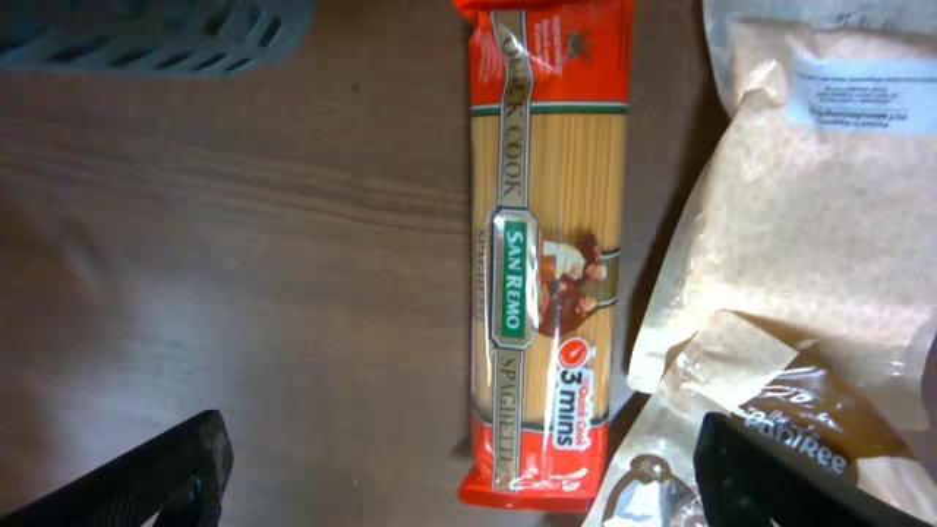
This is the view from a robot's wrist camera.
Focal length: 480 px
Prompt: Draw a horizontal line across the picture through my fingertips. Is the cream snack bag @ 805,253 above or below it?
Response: Above

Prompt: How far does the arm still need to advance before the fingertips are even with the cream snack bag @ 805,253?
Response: Approximately 6.2in

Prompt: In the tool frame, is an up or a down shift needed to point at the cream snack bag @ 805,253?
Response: Down

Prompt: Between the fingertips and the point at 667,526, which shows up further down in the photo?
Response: The point at 667,526

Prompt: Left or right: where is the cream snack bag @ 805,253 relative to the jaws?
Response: Right

